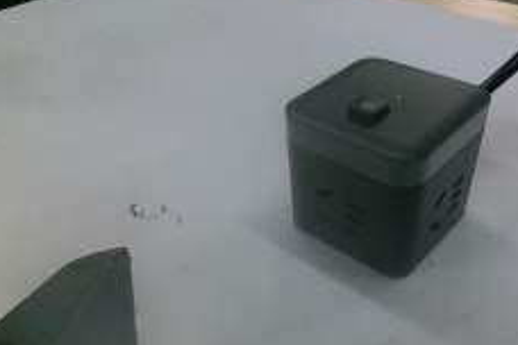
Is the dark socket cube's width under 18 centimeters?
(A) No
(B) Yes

(B) Yes

